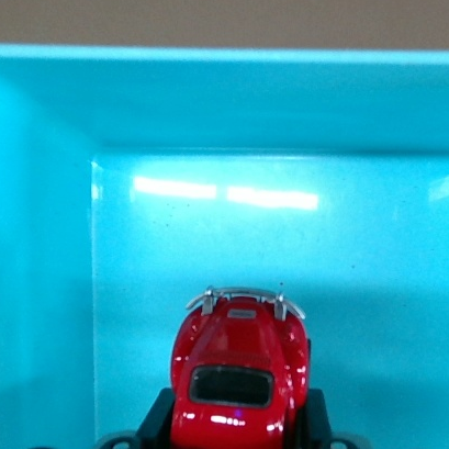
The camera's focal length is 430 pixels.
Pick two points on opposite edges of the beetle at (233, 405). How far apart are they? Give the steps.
Real span: about 4.1 cm
Edge pixels: (174, 404), (303, 407)
Span in pixels = sqrt((303 - 174)^2 + (407 - 404)^2) = 129 px
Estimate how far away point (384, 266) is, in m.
0.236
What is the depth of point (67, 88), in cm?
15.6
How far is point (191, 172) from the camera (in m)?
0.232
